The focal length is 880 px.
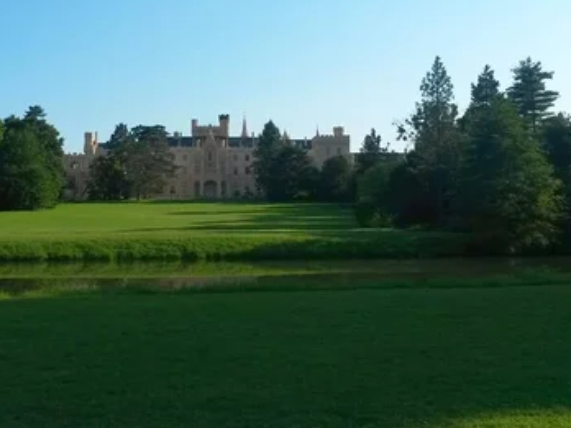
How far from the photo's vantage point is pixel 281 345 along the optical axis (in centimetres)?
1132

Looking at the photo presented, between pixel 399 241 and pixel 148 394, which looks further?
pixel 399 241

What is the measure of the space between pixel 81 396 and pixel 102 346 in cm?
282

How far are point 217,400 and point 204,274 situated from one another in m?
23.8

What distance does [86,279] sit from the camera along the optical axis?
2960 centimetres

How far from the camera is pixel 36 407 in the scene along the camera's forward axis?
7.66 meters

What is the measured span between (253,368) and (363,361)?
4.28 feet

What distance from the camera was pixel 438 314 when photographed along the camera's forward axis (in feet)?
48.3

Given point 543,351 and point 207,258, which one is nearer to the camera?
point 543,351

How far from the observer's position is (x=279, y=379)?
9.04 meters

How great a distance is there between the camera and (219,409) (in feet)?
25.2

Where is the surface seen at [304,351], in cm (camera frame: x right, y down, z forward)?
(22, 167, 1082)

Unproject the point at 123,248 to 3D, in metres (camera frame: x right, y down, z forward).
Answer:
(-7.25, 1.56, 39.05)

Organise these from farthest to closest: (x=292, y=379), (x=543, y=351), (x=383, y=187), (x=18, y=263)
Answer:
(x=383, y=187) > (x=18, y=263) > (x=543, y=351) > (x=292, y=379)

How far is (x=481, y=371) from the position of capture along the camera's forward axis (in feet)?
31.5

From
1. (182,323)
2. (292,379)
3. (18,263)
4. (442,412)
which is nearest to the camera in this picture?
(442,412)

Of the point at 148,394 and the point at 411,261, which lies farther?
the point at 411,261

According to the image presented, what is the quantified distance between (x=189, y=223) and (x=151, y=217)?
34.8ft

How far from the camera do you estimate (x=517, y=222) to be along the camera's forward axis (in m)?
41.2

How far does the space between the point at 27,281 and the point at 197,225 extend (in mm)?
25232

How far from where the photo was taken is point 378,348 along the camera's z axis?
36.4 feet

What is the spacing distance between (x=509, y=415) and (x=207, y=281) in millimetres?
21062

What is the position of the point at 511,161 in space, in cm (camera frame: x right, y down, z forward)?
(1053, -249, 4220)
